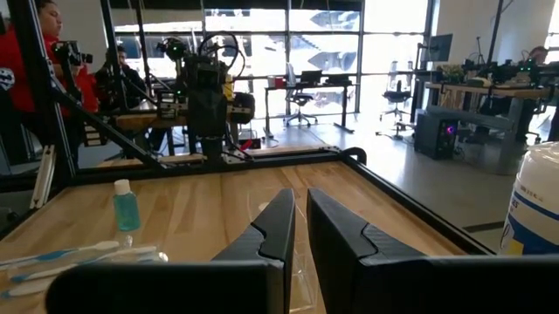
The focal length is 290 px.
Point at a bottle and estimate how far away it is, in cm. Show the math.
Pixel: (125, 201)
Opposite edges: (121, 179), (130, 230)
Span in the image = √((130 - 121)² + (230 - 179)²) = 52 px
Actual span ≈ 9.2 cm
Distance = focal length × actual span / span in the image = 290 × 9.2 / 52 = 51.3 cm
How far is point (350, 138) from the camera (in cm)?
395.2
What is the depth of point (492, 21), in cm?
346.2
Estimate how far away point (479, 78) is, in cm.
301.7
